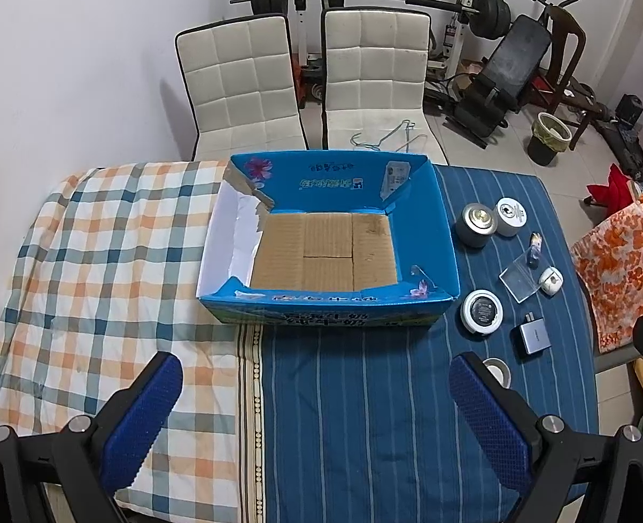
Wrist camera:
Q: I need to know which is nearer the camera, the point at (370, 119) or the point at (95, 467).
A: the point at (95, 467)
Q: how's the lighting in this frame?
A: bright and fairly even
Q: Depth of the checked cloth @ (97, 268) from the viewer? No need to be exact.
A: 54 centimeters
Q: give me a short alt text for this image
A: An open blue cardboard box on a cloth-covered table, with two black gripper arms in the foreground.
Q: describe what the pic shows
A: Two robot grippers face a table covered in checked and blue striped cloths, with an open empty box in the middle, small items to its right, and white chairs and gym equipment behind.
